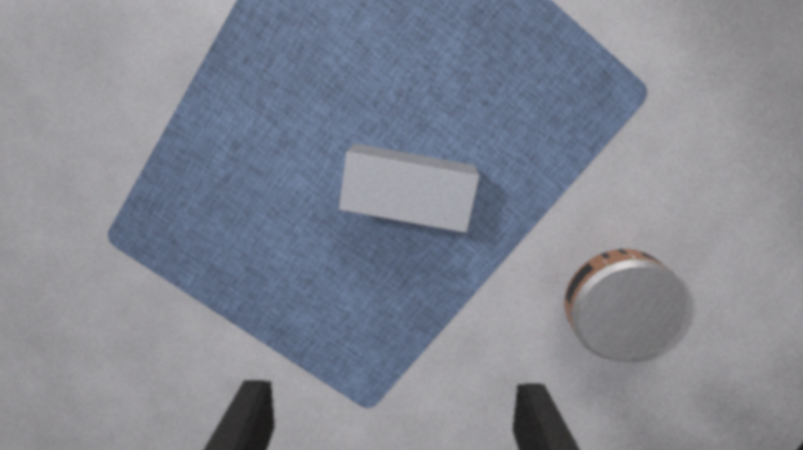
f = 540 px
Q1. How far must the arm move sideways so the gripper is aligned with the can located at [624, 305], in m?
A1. right by 0.170 m

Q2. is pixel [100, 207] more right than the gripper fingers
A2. nope

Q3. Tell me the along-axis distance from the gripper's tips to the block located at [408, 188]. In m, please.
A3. 0.249 m

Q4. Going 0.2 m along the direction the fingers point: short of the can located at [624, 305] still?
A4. yep

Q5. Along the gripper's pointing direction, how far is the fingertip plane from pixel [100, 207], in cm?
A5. 30.6 cm

